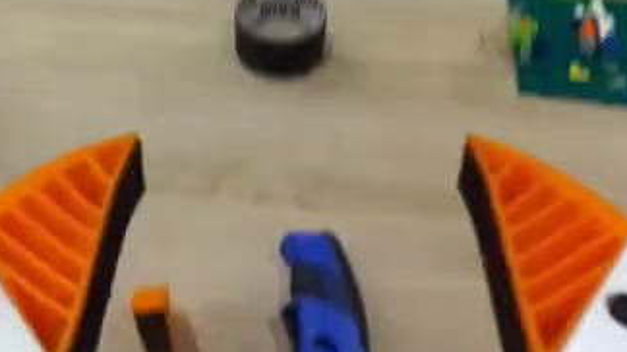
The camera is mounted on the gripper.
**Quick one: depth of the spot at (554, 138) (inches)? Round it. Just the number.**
25

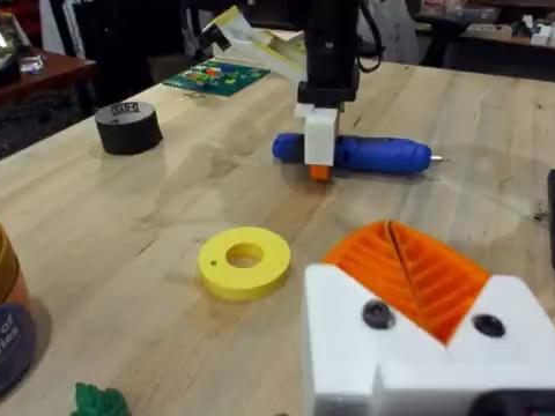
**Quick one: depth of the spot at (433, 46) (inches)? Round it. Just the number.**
70

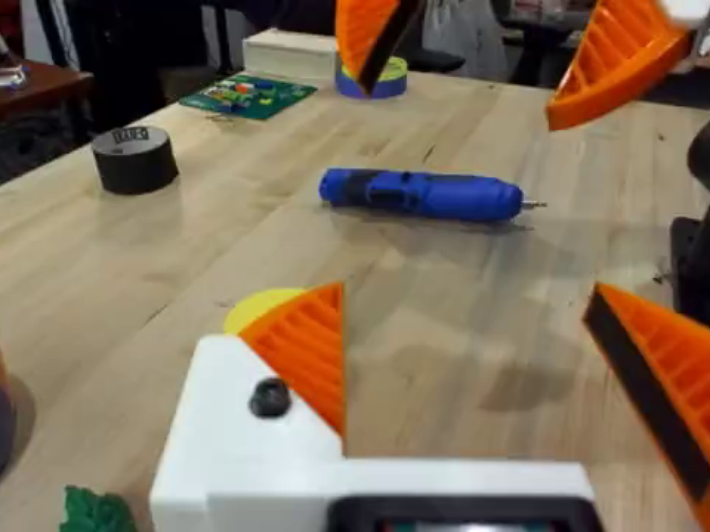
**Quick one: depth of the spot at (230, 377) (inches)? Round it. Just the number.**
5

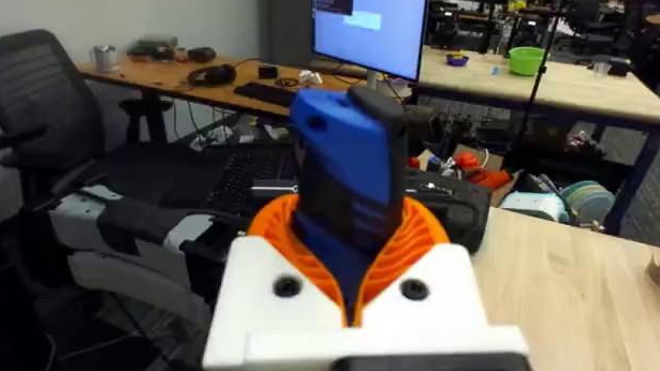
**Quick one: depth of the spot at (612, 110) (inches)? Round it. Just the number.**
79

